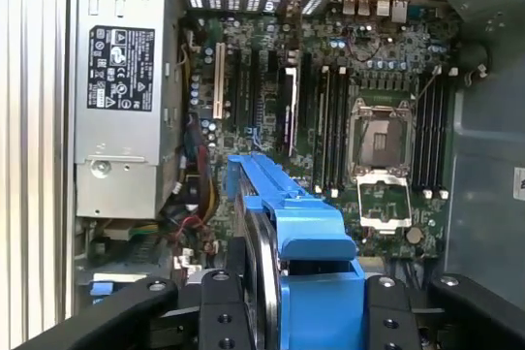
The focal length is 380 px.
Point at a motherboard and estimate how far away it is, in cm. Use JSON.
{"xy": [336, 93], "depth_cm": 44.6}
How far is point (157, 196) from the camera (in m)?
0.31
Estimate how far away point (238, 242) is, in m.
0.14
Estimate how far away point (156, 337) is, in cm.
9.5
